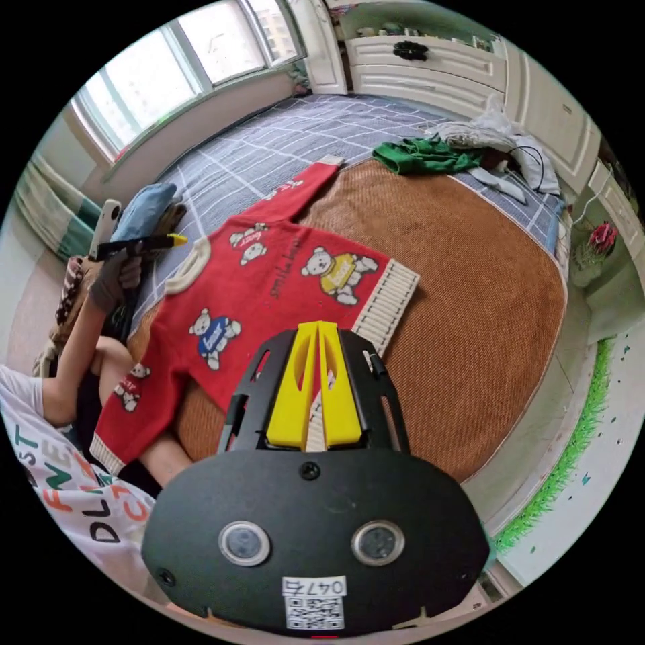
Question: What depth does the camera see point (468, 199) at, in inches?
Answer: 14.3 in.

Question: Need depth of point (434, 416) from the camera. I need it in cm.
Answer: 24.8 cm.

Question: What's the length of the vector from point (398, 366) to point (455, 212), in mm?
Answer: 421 mm.

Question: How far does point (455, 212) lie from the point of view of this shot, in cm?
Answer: 35.8 cm.

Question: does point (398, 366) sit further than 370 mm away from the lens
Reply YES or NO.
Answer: NO.

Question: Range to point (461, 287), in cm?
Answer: 30.7 cm.

